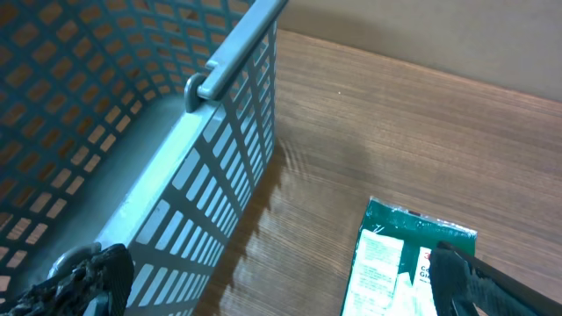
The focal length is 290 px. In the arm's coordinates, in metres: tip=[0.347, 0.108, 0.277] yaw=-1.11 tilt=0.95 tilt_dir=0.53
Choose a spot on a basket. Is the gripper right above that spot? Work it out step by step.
Basket: at (137, 148)
Going straight down, the gripper lands at: (303, 297)
Gap right in the image ≈ -0.246 m
Gap up in the image ≈ 0.202 m
Image right, in the arm's axes = (cos(yaw), sin(yaw)) = (cos(-1.11), sin(-1.11)) = (0.445, -0.896)
Image up, in the arm's axes = (-sin(yaw), cos(yaw)) = (0.896, 0.445)
Move = gap right * image right + gap up * image up = -0.246 * (0.445, -0.896) + 0.202 * (0.896, 0.445) = (0.072, 0.310) m
New position = tip + move = (0.347, 0.108) + (0.072, 0.310) = (0.419, 0.418) m
Length of the move = sqrt(0.072^2 + 0.310^2) = 0.318 m
Lined up (within 0.02 m)? 0.318 >= 0.02, so no
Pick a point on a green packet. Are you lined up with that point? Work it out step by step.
Green packet: at (400, 233)
Going straight down, the gripper lands at: (303, 297)
Gap right in the image ≈ 0.126 m
Gap up in the image ≈ 0.072 m
Image right, in the arm's axes = (cos(yaw), sin(yaw)) = (cos(-1.11), sin(-1.11)) = (0.445, -0.896)
Image up, in the arm's axes = (-sin(yaw), cos(yaw)) = (0.896, 0.445)
Move = gap right * image right + gap up * image up = 0.126 * (0.445, -0.896) + 0.072 * (0.896, 0.445) = (0.121, -0.081) m
New position = tip + move = (0.347, 0.108) + (0.121, -0.081) = (0.468, 0.027) m
Length of the move = sqrt(0.121^2 + (-0.081)^2) = 0.146 m
Lined up (within 0.02 m)? 0.146 >= 0.02, so no
